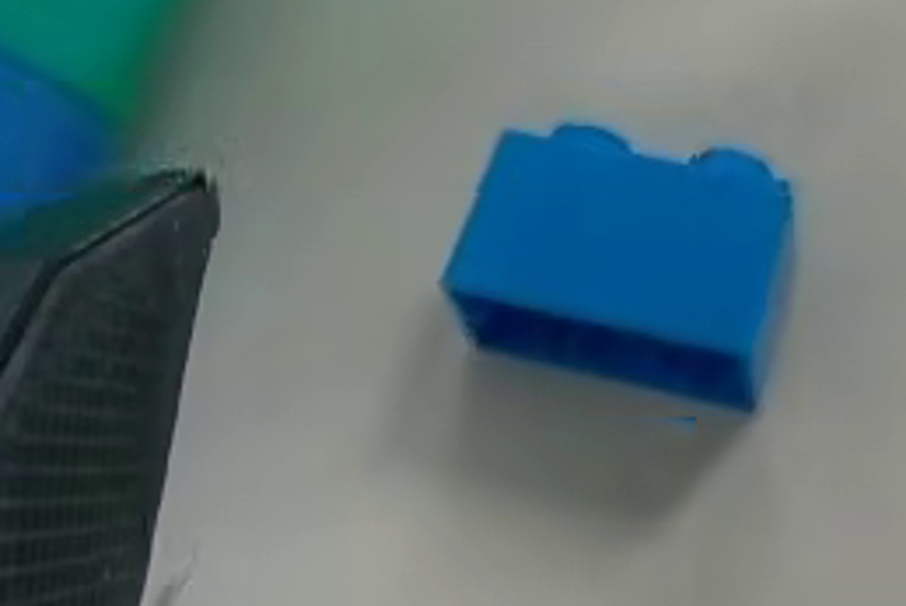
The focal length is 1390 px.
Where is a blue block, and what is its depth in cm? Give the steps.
Location: (620, 260)
Edge pixels: (469, 218), (782, 290)
Span in the image = √((782 - 469)² + (290 - 218)²) = 321 px
Real span ≈ 3.5 cm
Depth = focal length × real span / span in the image = 1390 × 3.5 / 321 = 15.2 cm
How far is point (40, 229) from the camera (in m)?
0.083
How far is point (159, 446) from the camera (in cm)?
8.8
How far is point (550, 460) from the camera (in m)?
0.148
